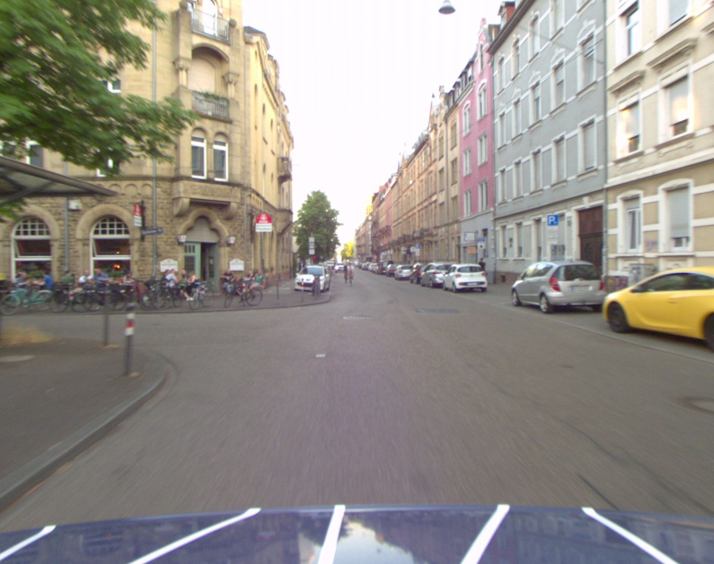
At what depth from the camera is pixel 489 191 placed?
33.6m

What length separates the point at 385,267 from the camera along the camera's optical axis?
63.9m

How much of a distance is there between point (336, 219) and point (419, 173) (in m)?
12.2

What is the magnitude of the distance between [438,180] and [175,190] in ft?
112

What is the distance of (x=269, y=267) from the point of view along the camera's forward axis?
30.0 metres

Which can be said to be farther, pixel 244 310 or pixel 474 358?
pixel 244 310

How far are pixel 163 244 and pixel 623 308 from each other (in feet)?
58.1

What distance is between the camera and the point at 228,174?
73.3ft

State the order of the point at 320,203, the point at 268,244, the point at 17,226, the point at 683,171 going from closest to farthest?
1. the point at 17,226
2. the point at 683,171
3. the point at 268,244
4. the point at 320,203

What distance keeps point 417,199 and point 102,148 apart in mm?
57210

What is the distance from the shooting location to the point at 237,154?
22.3 meters

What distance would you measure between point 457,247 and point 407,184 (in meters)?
32.6

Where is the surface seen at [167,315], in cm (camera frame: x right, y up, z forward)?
(-649, -110, 1628)

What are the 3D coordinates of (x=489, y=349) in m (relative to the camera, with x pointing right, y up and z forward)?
(2.47, -1.25, 9.28)

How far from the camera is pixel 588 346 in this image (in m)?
9.90

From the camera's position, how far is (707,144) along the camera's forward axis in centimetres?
1421

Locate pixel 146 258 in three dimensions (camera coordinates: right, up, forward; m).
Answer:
(-9.16, 1.02, 20.59)

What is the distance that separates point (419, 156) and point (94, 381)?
5904 cm

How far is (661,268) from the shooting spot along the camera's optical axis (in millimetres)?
16271

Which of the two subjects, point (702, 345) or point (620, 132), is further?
point (620, 132)

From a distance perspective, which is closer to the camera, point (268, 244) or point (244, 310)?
point (244, 310)

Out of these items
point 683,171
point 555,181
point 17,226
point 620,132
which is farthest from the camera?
point 555,181

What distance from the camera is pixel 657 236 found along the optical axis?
1645 cm
